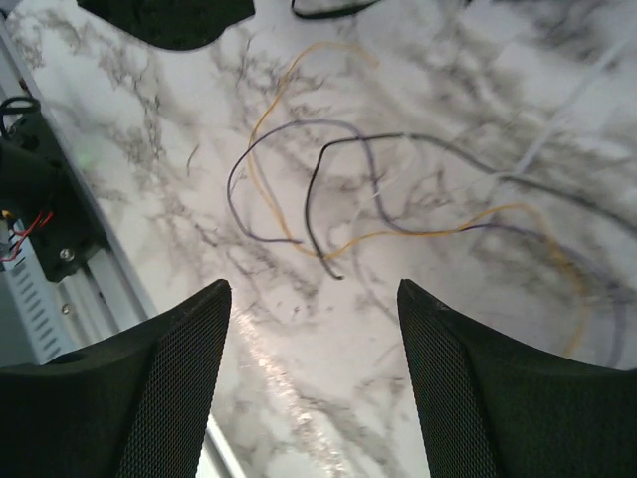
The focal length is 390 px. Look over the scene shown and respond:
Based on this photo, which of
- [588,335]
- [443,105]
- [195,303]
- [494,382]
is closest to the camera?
[494,382]

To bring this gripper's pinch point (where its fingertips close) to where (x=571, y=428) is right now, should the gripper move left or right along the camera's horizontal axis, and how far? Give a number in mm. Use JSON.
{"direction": "right", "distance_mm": 40}

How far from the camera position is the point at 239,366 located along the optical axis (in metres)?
0.299

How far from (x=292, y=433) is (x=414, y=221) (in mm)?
175

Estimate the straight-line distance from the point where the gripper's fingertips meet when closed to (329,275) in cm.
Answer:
14.6

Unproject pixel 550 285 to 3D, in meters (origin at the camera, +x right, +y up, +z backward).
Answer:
(0.149, -0.028, -0.250)

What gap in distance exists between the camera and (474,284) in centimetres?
26.4

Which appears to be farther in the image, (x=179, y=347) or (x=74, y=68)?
(x=74, y=68)

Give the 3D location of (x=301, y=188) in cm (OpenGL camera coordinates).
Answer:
(-1.6, 4.2, -31.7)

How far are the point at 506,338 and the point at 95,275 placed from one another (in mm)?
369

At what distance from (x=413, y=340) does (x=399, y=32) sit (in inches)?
11.34

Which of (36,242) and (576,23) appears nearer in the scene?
(576,23)

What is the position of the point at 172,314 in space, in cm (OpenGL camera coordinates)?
(-4.0, -2.0, -10.5)

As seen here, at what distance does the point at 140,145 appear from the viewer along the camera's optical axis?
14.85 inches

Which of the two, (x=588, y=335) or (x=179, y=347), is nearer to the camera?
(x=179, y=347)

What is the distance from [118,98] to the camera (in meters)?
0.401

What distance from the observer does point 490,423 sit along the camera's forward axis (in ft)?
0.229

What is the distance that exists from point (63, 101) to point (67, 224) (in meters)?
0.154

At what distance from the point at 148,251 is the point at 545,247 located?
31.5cm

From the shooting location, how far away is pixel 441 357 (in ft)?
0.318

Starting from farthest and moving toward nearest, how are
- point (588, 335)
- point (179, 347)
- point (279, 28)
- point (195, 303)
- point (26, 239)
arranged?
point (26, 239), point (279, 28), point (588, 335), point (195, 303), point (179, 347)

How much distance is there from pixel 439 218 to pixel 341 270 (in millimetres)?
80

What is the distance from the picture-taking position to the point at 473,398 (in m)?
0.077

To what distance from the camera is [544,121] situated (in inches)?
10.79

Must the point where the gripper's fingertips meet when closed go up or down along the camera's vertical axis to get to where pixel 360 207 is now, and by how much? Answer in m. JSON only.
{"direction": "up", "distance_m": 0.044}

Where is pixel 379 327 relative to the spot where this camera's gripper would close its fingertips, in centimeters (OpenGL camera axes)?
(4.7, -4.2, -12.6)

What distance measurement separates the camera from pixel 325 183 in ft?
1.022
